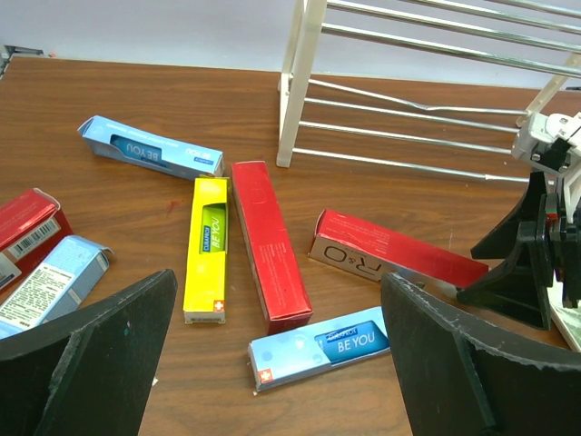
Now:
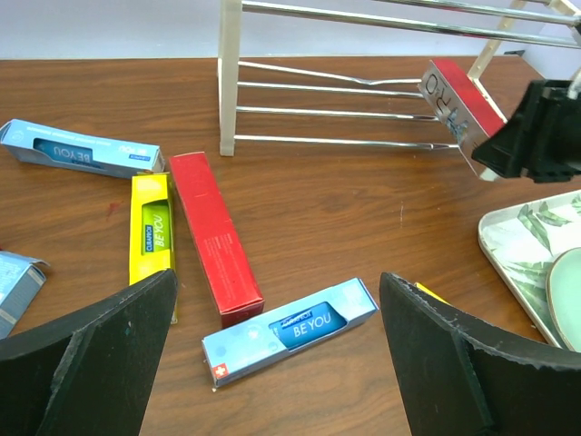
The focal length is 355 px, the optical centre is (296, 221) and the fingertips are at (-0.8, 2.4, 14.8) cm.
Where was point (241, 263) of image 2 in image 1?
[293, 272]
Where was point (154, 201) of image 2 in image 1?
[214, 203]
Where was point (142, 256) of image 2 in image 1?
[200, 255]
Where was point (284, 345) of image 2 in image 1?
[328, 359]
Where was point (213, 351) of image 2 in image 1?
[260, 355]
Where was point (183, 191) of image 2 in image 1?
[243, 197]
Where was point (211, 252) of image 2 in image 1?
[265, 258]
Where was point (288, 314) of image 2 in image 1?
[333, 328]
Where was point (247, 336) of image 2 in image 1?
[293, 345]
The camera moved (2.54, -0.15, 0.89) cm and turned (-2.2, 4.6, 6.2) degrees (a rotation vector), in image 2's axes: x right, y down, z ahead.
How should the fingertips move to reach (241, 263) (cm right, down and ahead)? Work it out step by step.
Match in image 1: (293, 272)
Lens distortion: small
With the camera's turn undone = (293, 272) rotated by (2.2, -4.6, -6.2) degrees = (269, 260)
Parallax in x = 269 - 241 = 28 px
Pixels from centre = 269 - 296 = -27 px
Depth = (focal length * move right - pixels from centre * move ahead) / parallax = (355 * 2.54 - (-27) * 0.89) / 28 = (901.7 - (-24.03)) / 28 = 925.73 / 28 = 33.1 cm
Right of the camera = (x - centre x) * depth / focal length = (241 - 296) * 33.1 / 355 = -5.1 cm
Down from the camera = (y - centre y) * depth / focal length = (263 - 221) * 33.1 / 355 = 3.9 cm
From the fingertips = (right, down, depth) - fingertips = (-5.1, 3.9, 33.1) - (-0.8, 2.4, 14.8) = (-4.3, 1.5, 18.3) cm
Between the fingers? no
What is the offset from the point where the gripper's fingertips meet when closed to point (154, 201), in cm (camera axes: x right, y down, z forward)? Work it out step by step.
Match in image 1: (214, 203)
Lens distortion: small
With the camera's turn undone = (214, 203) rotated by (2.2, -4.6, -6.2) degrees = (181, 200)
Parallax in x = 181 - 154 = 27 px
Pixels from centre = 181 - 296 = -115 px
Depth = (focal length * move right - pixels from centre * move ahead) / parallax = (355 * 2.54 - (-115) * 0.89) / 27 = (901.7 - (-102.35)) / 27 = 1004.05 / 27 = 37.2 cm
Right of the camera = (x - centre x) * depth / focal length = (154 - 296) * 37.2 / 355 = -14.9 cm
Down from the camera = (y - centre y) * depth / focal length = (201 - 221) * 37.2 / 355 = -2.1 cm
From the fingertips = (right, down, depth) - fingertips = (-14.9, -2.1, 37.2) - (-0.8, 2.4, 14.8) = (-14.1, -4.5, 22.4) cm
Between the fingers? no
